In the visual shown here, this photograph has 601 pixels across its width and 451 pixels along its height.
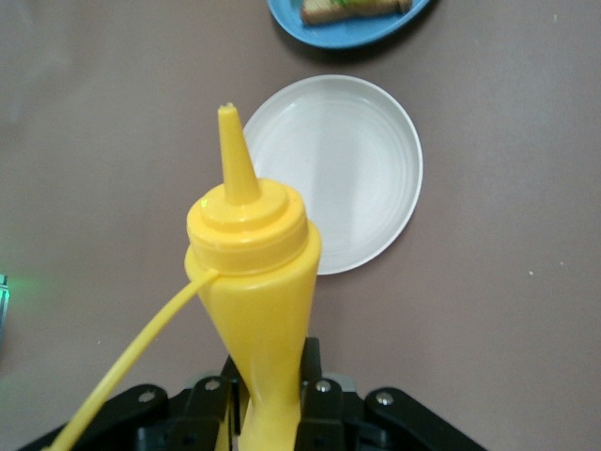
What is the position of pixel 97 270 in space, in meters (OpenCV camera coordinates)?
(-0.275, 0.058, 0.483)

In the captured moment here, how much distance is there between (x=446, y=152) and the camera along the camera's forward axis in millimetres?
333

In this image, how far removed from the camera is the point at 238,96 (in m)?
0.414

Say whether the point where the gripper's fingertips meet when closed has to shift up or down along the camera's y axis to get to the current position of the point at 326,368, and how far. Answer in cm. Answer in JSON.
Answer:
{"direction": "down", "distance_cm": 8.3}

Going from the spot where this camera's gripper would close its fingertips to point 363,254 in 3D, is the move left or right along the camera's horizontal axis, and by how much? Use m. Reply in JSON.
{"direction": "right", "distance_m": 0.068}

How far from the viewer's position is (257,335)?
11.3 centimetres

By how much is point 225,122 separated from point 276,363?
0.079m

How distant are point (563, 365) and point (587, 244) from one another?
10.0cm

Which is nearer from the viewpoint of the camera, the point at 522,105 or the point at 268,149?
the point at 522,105

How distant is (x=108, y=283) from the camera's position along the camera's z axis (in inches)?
18.69

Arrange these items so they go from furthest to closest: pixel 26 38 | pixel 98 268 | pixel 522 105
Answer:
pixel 26 38, pixel 98 268, pixel 522 105

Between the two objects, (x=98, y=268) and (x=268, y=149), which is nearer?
(x=268, y=149)

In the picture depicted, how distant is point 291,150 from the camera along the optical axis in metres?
0.383

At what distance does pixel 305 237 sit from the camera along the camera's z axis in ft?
0.354

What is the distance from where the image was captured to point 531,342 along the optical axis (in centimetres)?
30.3

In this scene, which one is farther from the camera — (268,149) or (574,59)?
(268,149)

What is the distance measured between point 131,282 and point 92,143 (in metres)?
0.201

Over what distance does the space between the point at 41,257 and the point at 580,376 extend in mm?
651

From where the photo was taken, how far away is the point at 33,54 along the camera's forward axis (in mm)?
545

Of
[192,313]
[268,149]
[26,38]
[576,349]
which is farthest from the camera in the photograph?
[26,38]

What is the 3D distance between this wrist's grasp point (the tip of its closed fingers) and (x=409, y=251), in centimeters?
21.3

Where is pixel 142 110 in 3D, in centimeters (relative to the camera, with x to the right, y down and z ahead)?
(-20.7, -15.0, 46.5)

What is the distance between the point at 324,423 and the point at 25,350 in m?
0.612

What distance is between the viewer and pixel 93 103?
1.629 ft

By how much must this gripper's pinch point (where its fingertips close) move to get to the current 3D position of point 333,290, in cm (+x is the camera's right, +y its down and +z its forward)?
(4.2, 0.4, 20.2)

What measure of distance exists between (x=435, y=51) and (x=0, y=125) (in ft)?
2.107

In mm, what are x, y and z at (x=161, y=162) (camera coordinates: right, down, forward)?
(-175, -81, 450)
